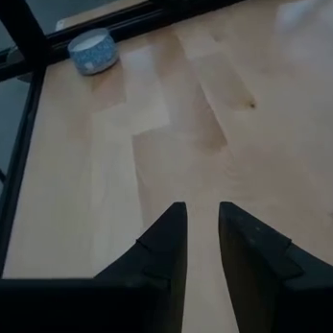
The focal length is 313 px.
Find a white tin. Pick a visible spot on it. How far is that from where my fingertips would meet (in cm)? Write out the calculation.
Where the fingertips would meet: pixel (203, 213), depth ≈ 10.9 cm
White tin: pixel (92, 50), depth ≈ 40.7 cm
Forward = object depth - fingertip depth = 40.7 - 10.9 = 29.8 cm
Right of the fingertips ≈ -11.6 cm
Down from the fingertips ≈ -16.3 cm
Distance = √(forward² + right² + down²) = √(29.8² + (-11.6)² + (-16.3)²) = 35.9 cm
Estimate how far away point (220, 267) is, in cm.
20.6
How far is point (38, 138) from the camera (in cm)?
36.3
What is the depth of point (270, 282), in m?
0.062
